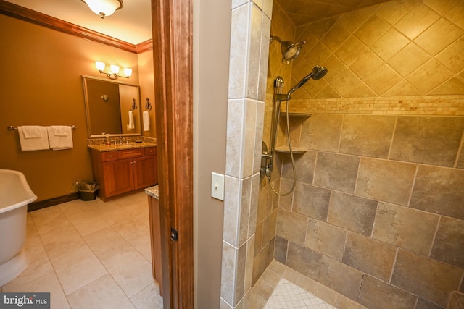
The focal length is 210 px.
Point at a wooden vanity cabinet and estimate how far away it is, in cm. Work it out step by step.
Position in the image: (124, 170)
Opposite edges: (93, 176), (156, 165)
Size in pixels = √((156 − 93)² + (176 − 165)²) = 64 px
Physical size ≈ 100.1 cm
Distance from the camera = focal length × physical size ÷ size in pixels = 210 × 100.1 ÷ 64 = 328.5 cm
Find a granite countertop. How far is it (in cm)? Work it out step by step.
Position in the image: (120, 146)
Opposite edges: (88, 147), (156, 145)
Size in pixels = √((156 − 88)² + (147 − 145)²) = 68 px
Physical size ≈ 104.1 cm
Distance from the camera = focal length × physical size ÷ size in pixels = 210 × 104.1 ÷ 68 = 321.5 cm
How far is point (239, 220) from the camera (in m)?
1.078
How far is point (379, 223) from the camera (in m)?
1.718
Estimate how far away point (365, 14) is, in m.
1.667
